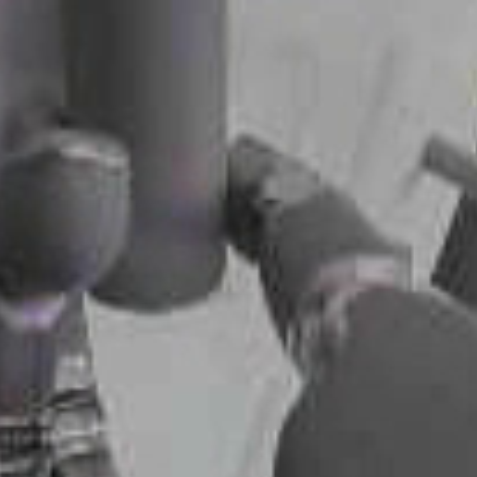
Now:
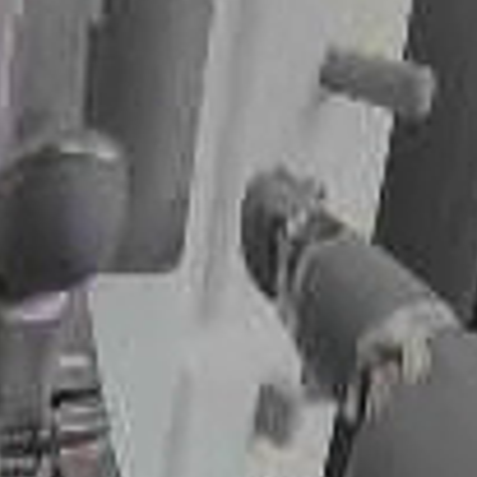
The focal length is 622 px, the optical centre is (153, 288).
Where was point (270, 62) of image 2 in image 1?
[383, 141]
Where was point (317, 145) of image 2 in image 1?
[400, 219]
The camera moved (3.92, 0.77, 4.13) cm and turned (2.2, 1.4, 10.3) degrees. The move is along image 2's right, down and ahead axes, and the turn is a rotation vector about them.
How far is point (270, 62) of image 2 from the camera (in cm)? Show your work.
Same point in image 1: (383, 141)
Lens distortion: too large to triangulate
Depth by eye: about 20.7 cm
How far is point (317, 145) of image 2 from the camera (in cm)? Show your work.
Same point in image 1: (400, 219)
Lens distortion: too large to triangulate
Depth by eye: about 24.9 cm
